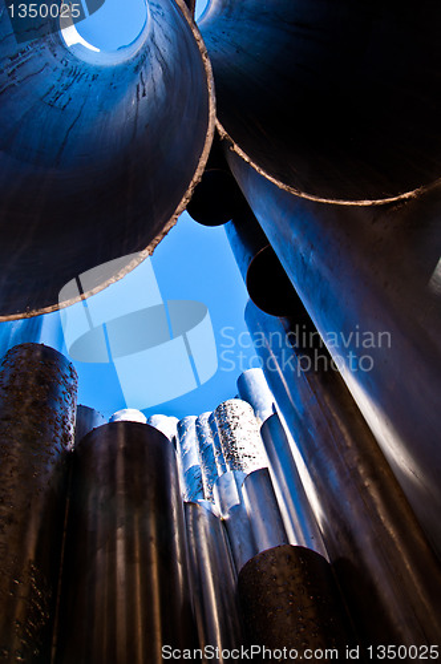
The depth of the large dark pipe near (292, 606) is 2.3 metres.
The range from the camera to the metal pipe near (213, 582) is 2.9 metres.
The surface at (391, 229) lies at roughly 1.7 metres from the camera.
The surface at (330, 472) has a depth from the camera of 2.6 metres.
Seen from the camera, the surface at (328, 125) lies at a depth of 1.7 metres.
The estimated distance from the surface at (361, 296) to the metal pipe near (213, 582) is 1.9 metres.
The surface at (361, 296) has a depth from the camera of 1.8 metres.
